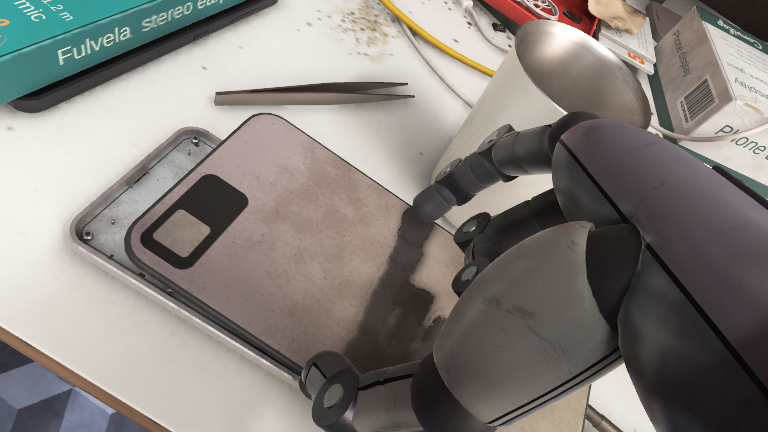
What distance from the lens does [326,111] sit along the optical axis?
267mm

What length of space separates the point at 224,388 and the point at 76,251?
0.07 m

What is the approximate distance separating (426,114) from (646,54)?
24.2 centimetres

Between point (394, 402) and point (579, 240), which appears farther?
point (394, 402)

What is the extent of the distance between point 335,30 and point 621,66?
0.17 metres

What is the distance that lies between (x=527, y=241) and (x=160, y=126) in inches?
7.56

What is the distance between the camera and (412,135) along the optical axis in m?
0.28

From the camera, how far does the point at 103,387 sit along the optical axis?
0.532ft

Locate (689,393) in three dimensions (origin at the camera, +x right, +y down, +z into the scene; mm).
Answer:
(36, 21, 58)

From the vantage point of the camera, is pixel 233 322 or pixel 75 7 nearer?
pixel 233 322

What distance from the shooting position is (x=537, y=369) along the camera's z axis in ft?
0.26

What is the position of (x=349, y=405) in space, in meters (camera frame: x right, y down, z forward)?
(-0.007, 0.041, 0.106)

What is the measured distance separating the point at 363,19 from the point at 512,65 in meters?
0.16

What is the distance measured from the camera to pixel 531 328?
0.08 m

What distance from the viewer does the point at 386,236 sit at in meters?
0.17

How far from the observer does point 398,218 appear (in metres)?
0.18

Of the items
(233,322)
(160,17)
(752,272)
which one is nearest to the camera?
(752,272)

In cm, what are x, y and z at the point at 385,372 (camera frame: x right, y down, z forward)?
(0.0, 3.4, 10.7)

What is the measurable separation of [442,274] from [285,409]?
0.247ft

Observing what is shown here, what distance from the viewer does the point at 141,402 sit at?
0.16 metres

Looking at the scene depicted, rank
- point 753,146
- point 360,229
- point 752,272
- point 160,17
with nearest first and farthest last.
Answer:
1. point 752,272
2. point 360,229
3. point 160,17
4. point 753,146

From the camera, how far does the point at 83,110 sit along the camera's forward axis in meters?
0.21
